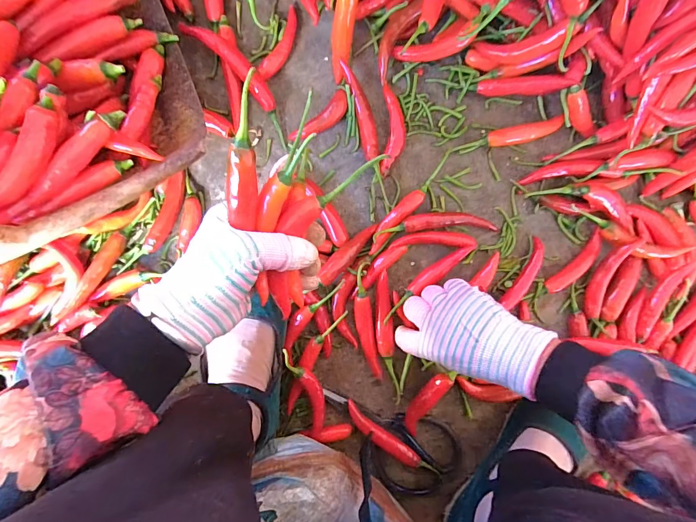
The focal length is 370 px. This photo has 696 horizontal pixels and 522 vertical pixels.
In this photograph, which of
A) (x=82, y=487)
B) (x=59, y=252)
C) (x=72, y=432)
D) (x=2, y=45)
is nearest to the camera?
(x=82, y=487)

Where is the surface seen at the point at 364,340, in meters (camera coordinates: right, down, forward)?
(0.018, 0.090, 0.420)

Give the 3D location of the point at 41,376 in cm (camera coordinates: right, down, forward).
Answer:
(-15.0, 5.6, 18.3)

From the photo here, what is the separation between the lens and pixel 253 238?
249 millimetres

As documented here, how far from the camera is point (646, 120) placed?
0.356m

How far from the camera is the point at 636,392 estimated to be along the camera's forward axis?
0.247 m

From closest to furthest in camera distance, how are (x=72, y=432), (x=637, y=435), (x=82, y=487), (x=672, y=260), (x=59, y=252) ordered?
1. (x=82, y=487)
2. (x=72, y=432)
3. (x=637, y=435)
4. (x=59, y=252)
5. (x=672, y=260)

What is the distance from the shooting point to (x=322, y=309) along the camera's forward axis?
0.418m

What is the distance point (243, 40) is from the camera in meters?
0.399

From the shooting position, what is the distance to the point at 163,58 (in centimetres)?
35.2

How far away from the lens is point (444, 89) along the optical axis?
412 millimetres

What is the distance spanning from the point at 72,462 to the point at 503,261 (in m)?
0.410

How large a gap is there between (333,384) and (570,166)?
36.2 cm

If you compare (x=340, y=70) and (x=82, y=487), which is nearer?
(x=82, y=487)

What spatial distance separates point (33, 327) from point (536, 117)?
2.011ft

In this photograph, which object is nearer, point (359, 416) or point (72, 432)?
point (72, 432)

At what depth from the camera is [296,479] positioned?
1.052 ft

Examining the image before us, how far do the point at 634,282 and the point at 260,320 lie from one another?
0.416m

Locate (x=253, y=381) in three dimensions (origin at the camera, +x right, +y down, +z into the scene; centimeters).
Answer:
(-9.4, 12.0, 37.1)

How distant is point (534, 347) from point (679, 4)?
29.8cm

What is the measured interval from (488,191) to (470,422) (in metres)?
0.274

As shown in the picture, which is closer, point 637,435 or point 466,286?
point 637,435

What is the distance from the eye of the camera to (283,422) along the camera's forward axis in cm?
43.5
